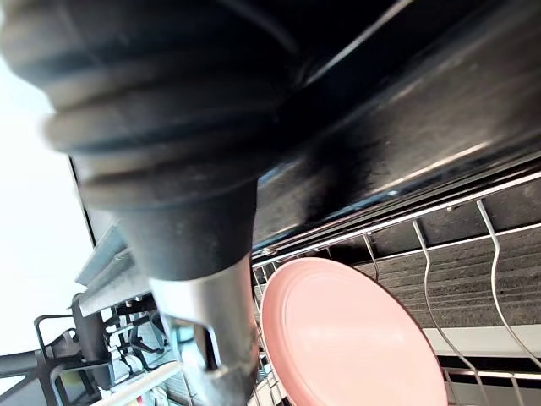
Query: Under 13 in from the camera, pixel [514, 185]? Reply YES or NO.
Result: YES
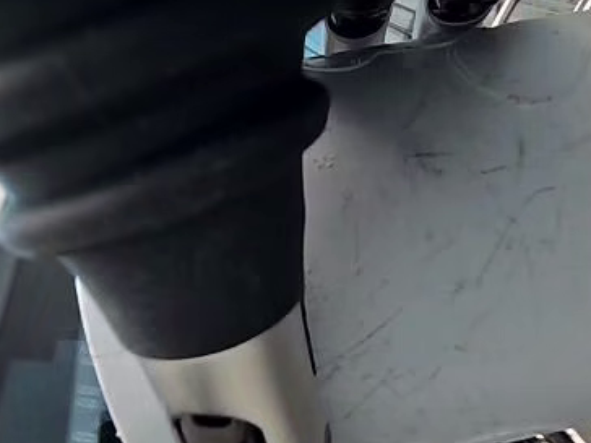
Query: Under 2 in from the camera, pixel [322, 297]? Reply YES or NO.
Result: NO
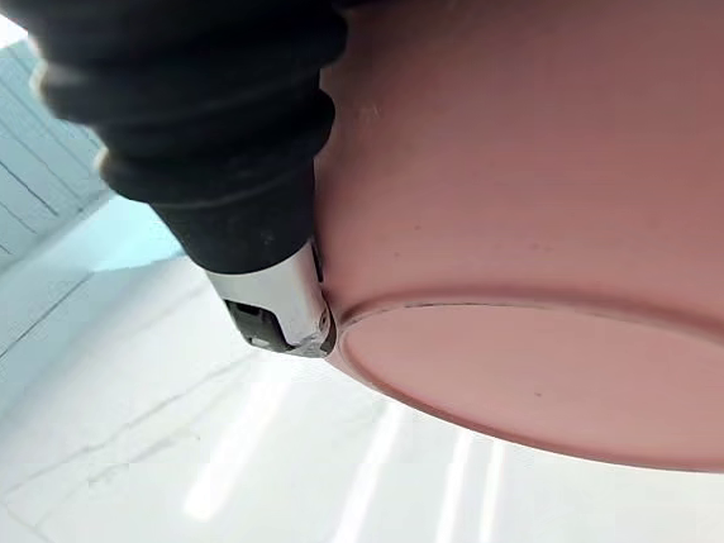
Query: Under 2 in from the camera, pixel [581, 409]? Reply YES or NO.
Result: NO
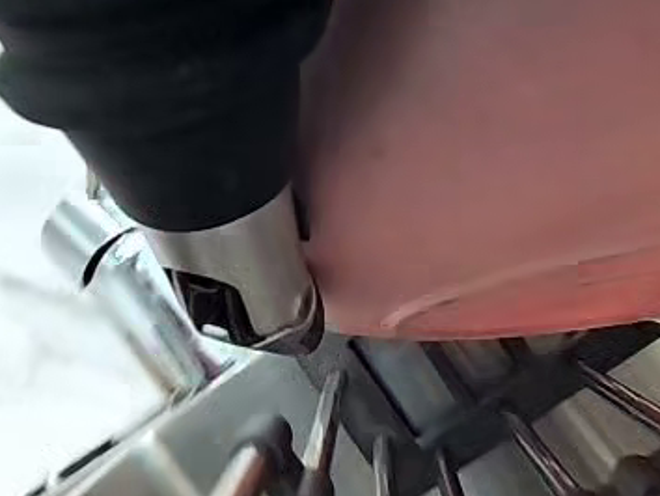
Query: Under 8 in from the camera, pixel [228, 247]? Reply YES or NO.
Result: YES
